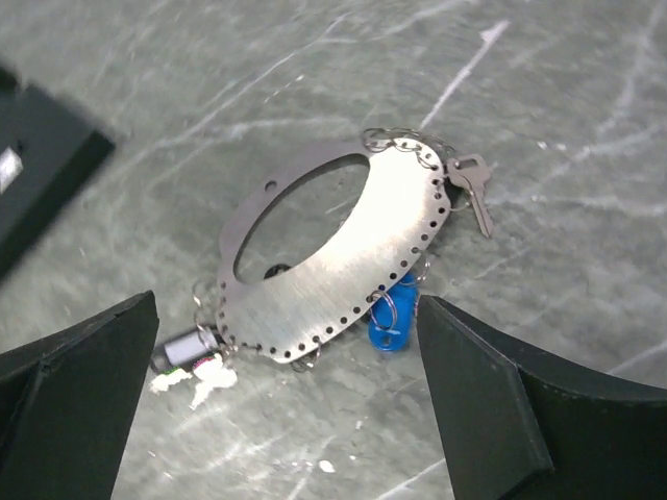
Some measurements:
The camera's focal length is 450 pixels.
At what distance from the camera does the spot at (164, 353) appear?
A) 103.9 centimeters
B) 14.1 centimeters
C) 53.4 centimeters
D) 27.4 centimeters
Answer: D
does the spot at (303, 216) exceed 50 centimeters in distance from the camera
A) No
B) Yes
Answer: A
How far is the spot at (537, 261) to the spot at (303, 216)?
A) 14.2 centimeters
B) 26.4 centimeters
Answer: A
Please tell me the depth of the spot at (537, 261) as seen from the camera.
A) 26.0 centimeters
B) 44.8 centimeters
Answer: A
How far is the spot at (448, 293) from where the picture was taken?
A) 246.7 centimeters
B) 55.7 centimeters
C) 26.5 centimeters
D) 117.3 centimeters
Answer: C
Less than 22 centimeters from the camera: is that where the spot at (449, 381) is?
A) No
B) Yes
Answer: B
